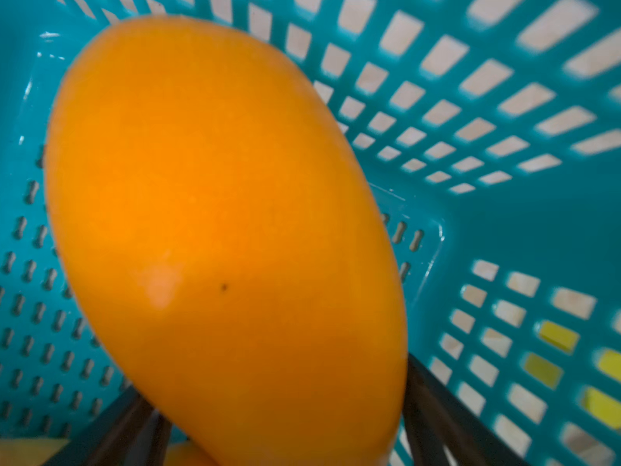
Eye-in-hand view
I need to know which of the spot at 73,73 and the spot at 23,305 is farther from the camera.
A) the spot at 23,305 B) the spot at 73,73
A
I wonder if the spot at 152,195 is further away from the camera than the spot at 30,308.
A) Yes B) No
B
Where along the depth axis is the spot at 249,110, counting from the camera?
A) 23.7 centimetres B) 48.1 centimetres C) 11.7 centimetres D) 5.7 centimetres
D
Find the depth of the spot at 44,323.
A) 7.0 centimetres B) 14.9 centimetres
B
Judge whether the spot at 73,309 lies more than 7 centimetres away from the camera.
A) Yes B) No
A
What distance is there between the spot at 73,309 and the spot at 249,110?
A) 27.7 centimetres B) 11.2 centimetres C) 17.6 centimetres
C
